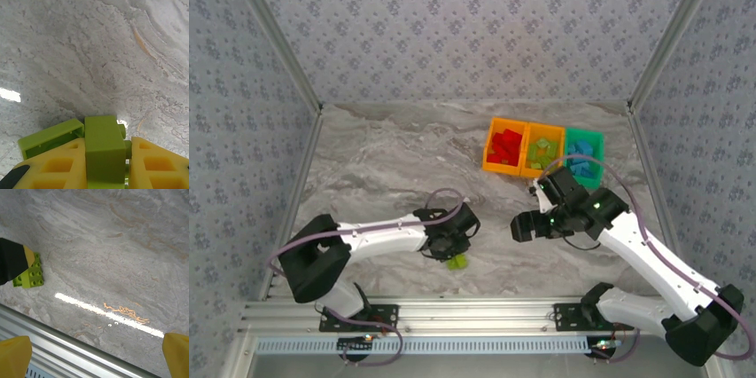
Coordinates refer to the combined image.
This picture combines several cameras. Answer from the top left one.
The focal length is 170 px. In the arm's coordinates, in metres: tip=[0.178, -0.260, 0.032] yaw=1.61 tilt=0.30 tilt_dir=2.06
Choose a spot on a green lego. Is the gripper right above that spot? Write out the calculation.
Green lego: pixel (103, 143)
Spot straight below the gripper: (107, 149)
Offset right in the image ≈ -0.005 m
Offset up in the image ≈ 0.010 m
Image right, in the arm's axes = (cos(yaw), sin(yaw)) = (cos(1.61), sin(1.61)) = (-0.039, 0.999)
Image up, in the arm's axes = (-sin(yaw), cos(yaw)) = (-0.999, -0.039)
Move = offset right × image right + offset up × image up = -0.005 × (-0.039, 0.999) + 0.010 × (-0.999, -0.039) = (-0.010, -0.005) m
Goal = tip + move = (0.178, -0.260) + (-0.010, -0.005) = (0.168, -0.265) m
Length of the move = √((-0.010)² + (-0.005)²) = 0.011 m
Lined up (within 0.02 m)? 0.011 < 0.02, so yes
